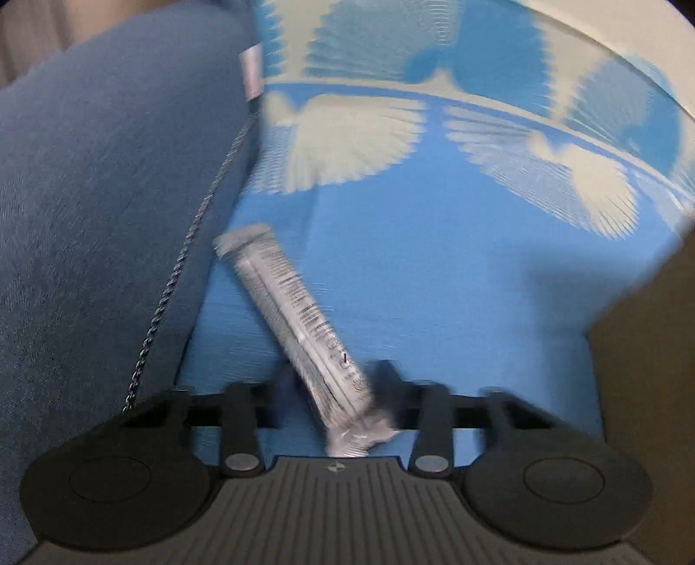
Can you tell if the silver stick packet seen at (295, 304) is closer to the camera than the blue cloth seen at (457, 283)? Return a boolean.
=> True
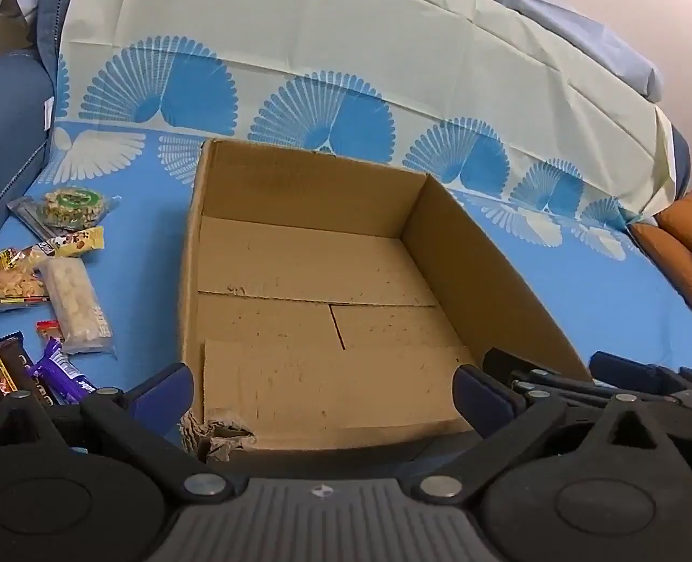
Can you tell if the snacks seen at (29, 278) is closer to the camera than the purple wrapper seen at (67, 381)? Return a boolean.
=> False
